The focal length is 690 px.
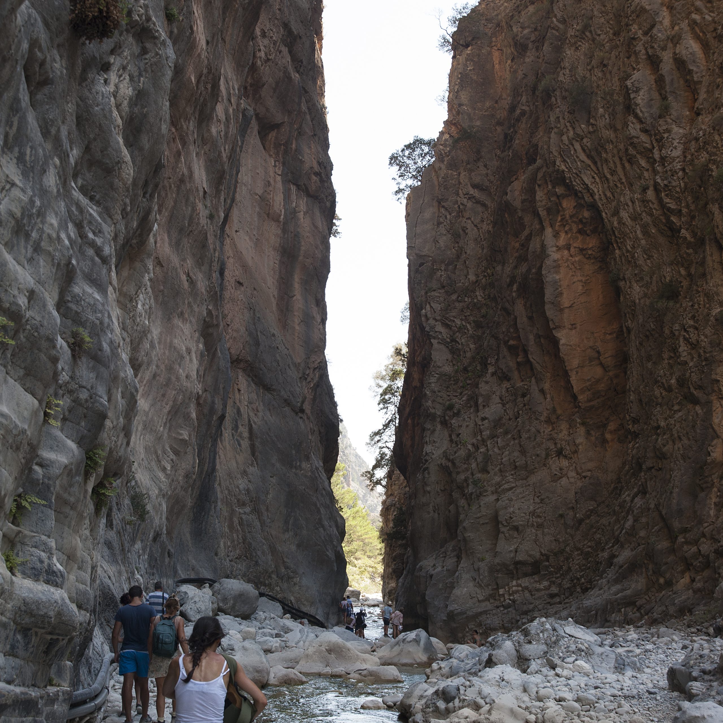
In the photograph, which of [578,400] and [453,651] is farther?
[578,400]

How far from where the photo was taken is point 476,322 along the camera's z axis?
92.9 ft

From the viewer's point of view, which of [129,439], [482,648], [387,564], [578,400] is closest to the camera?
[129,439]

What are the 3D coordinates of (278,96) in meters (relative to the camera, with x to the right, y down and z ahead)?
(-3.62, -11.61, 30.23)

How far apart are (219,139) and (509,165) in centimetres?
1267

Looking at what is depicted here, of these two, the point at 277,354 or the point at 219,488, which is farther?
the point at 277,354

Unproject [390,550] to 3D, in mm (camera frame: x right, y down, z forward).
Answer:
(1739, 11340, 41469)

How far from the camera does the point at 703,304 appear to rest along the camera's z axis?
1565cm

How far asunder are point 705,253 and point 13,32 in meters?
14.8

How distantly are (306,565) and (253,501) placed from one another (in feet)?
12.0

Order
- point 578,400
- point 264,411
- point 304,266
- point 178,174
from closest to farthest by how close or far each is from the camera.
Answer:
point 178,174 → point 578,400 → point 264,411 → point 304,266

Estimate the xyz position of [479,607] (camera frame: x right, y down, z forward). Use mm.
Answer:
(3576, 7455, 20938)

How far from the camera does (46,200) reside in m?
6.29

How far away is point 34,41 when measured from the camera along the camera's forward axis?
6152mm

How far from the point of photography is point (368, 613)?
49.7 metres

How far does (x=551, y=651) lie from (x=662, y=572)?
17.3ft

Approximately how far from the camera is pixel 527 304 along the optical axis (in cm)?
2381

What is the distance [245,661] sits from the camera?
12.0 meters

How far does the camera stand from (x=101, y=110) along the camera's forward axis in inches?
330

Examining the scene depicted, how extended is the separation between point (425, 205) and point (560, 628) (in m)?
24.9

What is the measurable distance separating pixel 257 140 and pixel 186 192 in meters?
14.6

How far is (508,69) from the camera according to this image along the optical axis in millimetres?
31250

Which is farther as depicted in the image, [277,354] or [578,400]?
[277,354]
